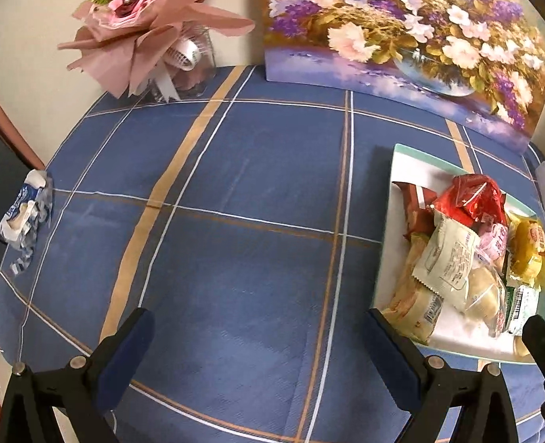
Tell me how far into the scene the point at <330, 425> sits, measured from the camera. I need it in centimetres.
16.0 centimetres

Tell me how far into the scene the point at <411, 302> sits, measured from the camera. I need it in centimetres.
17.6 centimetres

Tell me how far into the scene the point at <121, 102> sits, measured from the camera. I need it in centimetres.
46.0 centimetres

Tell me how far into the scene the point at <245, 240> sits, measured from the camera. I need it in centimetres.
25.8 centimetres

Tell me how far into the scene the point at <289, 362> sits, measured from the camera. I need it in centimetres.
19.4 centimetres

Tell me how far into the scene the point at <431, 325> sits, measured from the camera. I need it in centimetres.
16.9 centimetres

